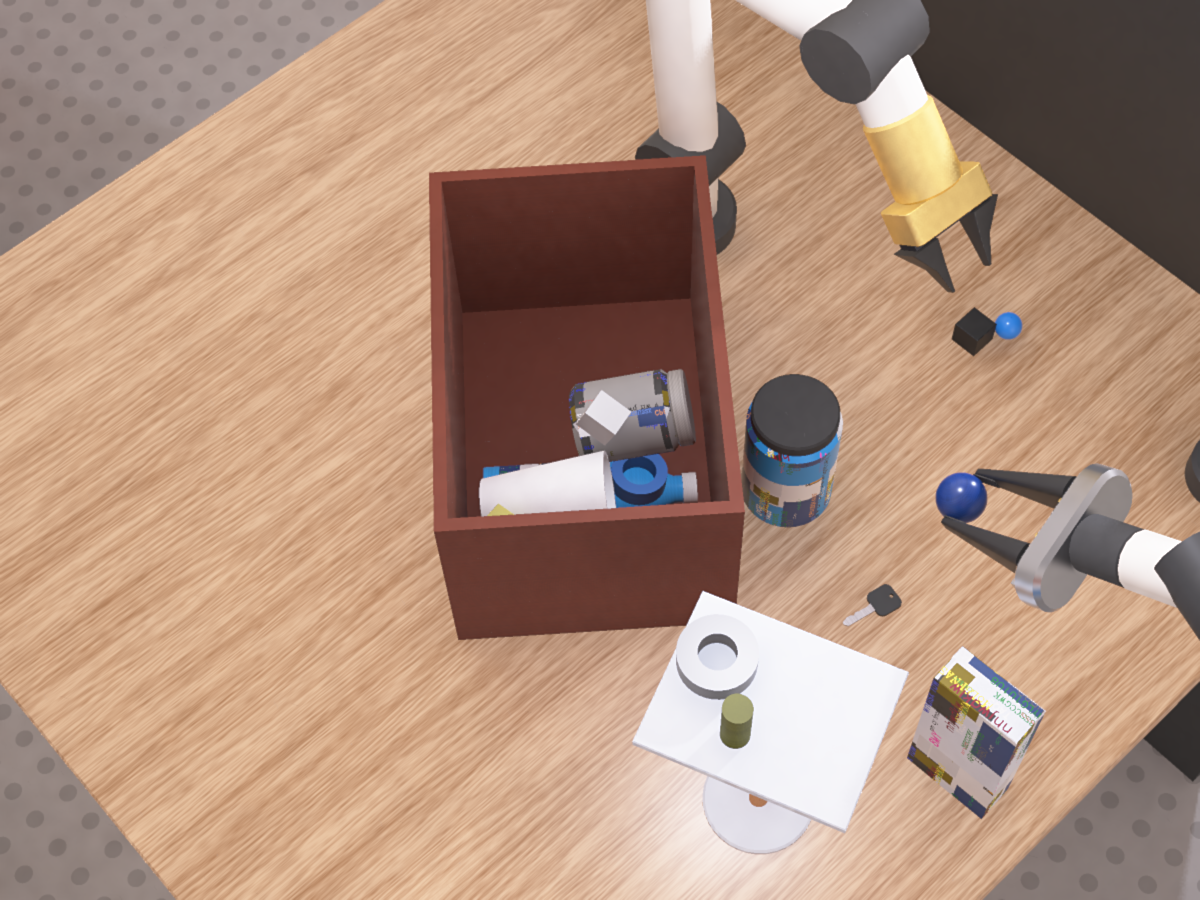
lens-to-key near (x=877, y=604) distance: 1.72 metres
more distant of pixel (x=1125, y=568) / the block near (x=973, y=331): the block near (x=973, y=331)
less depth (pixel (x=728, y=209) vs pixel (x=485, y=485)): pixel (x=485, y=485)
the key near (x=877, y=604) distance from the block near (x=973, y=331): 0.31 metres
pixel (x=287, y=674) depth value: 1.71 metres
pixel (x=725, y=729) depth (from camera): 1.40 metres
